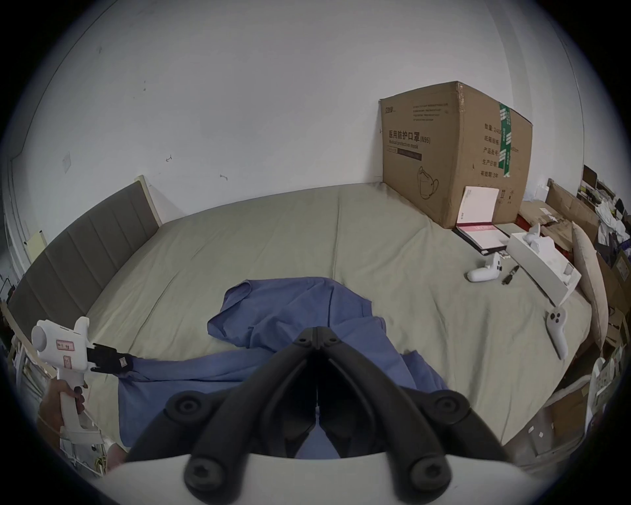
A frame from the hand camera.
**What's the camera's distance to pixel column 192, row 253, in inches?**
about 23.3 inches

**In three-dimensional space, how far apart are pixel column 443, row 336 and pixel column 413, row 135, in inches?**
about 29.0 inches

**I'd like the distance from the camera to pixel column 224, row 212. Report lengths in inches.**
about 35.2 inches

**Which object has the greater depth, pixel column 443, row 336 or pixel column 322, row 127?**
pixel column 322, row 127

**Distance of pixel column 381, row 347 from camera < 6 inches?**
nope

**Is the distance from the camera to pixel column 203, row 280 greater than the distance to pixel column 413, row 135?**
nope

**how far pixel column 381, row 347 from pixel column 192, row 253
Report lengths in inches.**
about 26.2 inches

